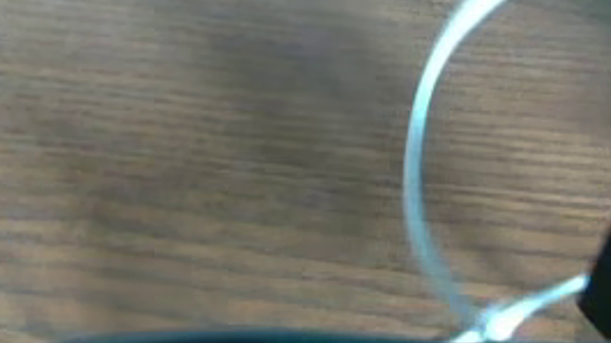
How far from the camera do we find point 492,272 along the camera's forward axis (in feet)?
1.096

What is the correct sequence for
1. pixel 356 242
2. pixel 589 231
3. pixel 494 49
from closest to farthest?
pixel 356 242 < pixel 589 231 < pixel 494 49

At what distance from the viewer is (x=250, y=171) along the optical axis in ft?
1.087

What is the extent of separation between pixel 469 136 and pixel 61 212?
18.8 cm

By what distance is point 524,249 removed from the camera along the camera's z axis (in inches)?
13.43

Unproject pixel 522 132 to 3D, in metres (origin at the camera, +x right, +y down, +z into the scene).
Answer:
(0.105, -0.018, 0.365)

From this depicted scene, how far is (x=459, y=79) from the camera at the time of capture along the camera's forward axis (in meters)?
0.370

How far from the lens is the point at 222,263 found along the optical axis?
1.026 feet

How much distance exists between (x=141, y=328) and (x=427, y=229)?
13.2 centimetres

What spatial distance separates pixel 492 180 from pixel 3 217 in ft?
0.709

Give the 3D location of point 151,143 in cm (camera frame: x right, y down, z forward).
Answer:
(-6.7, -1.2, 32.8)

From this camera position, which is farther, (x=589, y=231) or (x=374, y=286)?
(x=589, y=231)

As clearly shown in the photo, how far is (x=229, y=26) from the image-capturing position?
35.8 centimetres

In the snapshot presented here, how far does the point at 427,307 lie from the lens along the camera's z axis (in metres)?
0.322

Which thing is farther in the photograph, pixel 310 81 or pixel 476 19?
pixel 476 19

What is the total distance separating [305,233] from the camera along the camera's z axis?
1.065ft

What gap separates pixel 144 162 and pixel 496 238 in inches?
6.35

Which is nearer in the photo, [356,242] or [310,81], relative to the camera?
[356,242]

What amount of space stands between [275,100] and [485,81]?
0.347ft

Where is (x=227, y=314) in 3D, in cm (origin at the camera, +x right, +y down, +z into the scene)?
(-3.2, 5.9, 30.5)

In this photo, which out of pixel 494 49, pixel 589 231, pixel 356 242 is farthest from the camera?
pixel 494 49

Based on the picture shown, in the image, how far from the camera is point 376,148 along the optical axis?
34.7 centimetres

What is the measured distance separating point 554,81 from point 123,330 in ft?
0.790
